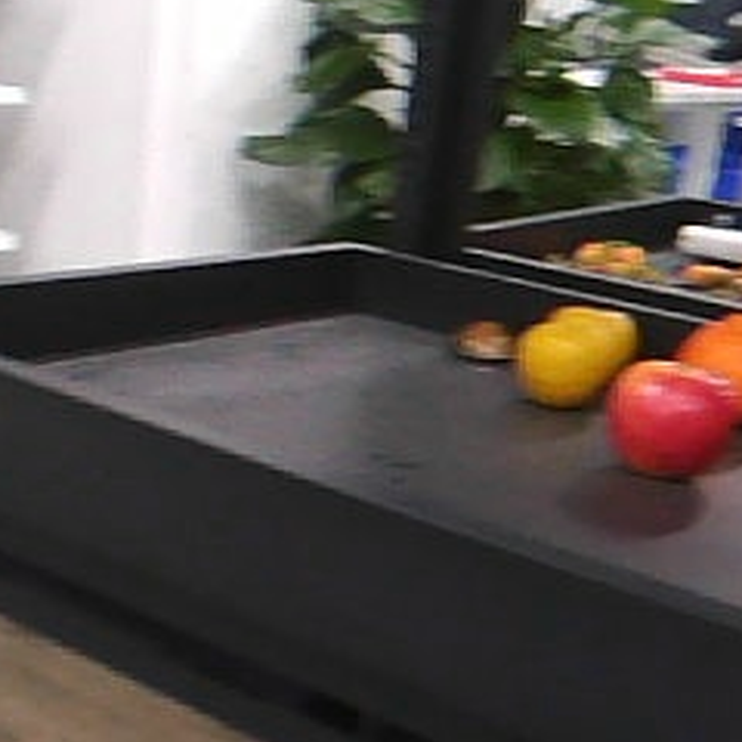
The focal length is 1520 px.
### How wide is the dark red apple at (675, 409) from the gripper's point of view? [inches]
It measures about 3.6 inches.

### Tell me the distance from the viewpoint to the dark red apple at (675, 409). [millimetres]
1149 millimetres.

